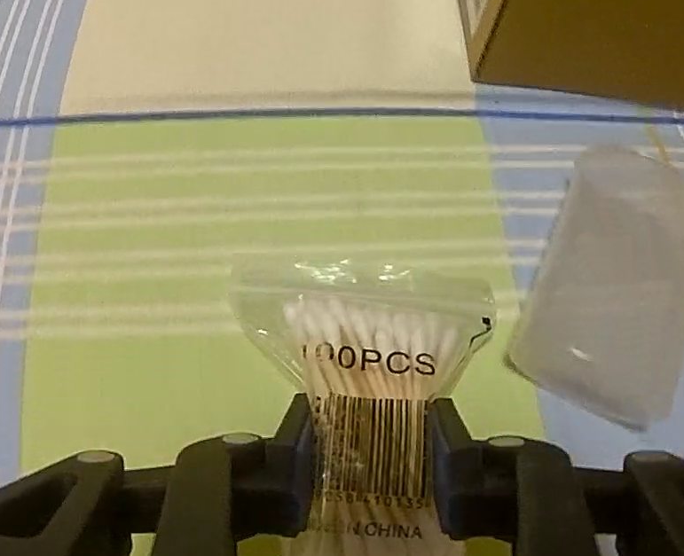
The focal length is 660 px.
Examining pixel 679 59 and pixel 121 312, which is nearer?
pixel 121 312

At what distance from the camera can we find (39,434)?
0.165 m

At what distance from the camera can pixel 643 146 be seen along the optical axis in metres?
0.223

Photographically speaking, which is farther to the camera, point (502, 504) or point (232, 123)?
point (232, 123)

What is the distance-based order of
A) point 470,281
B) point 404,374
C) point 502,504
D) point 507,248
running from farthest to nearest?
1. point 507,248
2. point 470,281
3. point 404,374
4. point 502,504

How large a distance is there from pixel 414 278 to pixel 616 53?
0.364ft

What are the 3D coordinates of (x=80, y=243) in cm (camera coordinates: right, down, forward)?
(-7.9, -1.0, 18.8)

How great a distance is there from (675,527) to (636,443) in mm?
119

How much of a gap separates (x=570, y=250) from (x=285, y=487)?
0.449 feet

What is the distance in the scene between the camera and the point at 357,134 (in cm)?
21.2

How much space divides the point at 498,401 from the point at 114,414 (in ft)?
0.349

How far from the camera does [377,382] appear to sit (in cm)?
14.8

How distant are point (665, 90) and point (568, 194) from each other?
0.211ft

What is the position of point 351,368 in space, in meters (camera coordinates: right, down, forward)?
(0.002, 0.021, 0.150)

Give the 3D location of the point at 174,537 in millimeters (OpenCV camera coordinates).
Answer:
(-21, 32, 74)

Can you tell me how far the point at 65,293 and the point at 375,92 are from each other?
4.75 inches

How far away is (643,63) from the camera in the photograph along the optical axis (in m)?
0.206

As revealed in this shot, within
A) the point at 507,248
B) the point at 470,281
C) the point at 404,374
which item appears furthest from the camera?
the point at 507,248

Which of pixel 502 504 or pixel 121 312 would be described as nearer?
pixel 502 504

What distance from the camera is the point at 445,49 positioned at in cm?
23.0

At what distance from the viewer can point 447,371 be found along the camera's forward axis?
152mm

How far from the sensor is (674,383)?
0.187 m

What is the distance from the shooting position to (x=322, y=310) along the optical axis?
15.8cm
